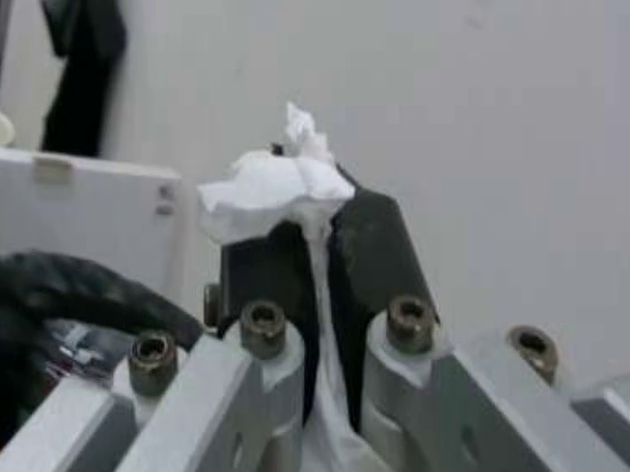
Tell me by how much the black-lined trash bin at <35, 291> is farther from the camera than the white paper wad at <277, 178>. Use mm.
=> 141 mm behind.
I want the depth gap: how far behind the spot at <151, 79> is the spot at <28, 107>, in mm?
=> I'd say 459 mm.
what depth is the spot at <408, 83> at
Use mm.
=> The depth is 477 mm.
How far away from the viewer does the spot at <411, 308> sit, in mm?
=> The depth is 102 mm.
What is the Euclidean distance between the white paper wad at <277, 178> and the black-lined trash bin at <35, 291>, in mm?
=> approx 194 mm
